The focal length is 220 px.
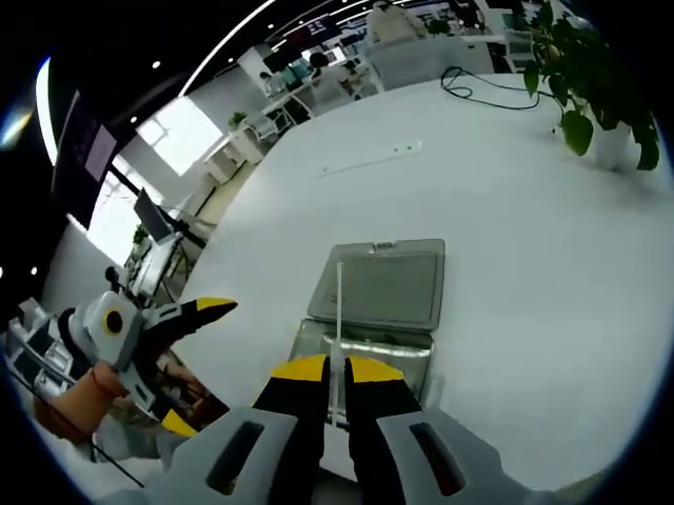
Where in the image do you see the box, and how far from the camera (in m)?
[363,341], 0.260 m

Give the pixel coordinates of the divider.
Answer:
(337, 305)

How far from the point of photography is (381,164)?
45.1 centimetres

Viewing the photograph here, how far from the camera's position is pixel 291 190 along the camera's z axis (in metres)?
0.59

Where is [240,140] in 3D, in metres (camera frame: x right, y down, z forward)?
(-1.672, -2.022, 3.198)

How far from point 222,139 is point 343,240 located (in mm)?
5529

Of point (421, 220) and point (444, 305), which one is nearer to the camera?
point (444, 305)

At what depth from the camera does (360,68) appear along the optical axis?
1.84m

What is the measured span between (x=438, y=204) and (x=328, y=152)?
1.421 feet

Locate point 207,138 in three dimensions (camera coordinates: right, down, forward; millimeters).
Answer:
(-3015, -2779, 3999)

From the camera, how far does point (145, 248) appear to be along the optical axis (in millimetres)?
2043

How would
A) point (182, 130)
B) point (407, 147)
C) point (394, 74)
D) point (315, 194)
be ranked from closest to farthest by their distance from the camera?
1. point (407, 147)
2. point (315, 194)
3. point (394, 74)
4. point (182, 130)

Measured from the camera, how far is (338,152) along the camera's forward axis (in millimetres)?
587

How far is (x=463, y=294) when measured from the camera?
230 millimetres

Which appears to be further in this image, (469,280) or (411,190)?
(411,190)

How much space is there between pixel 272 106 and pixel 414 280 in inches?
146.57

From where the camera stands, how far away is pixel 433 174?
14.09 inches

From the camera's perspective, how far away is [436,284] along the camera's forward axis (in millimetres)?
228

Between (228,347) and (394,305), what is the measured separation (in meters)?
0.34
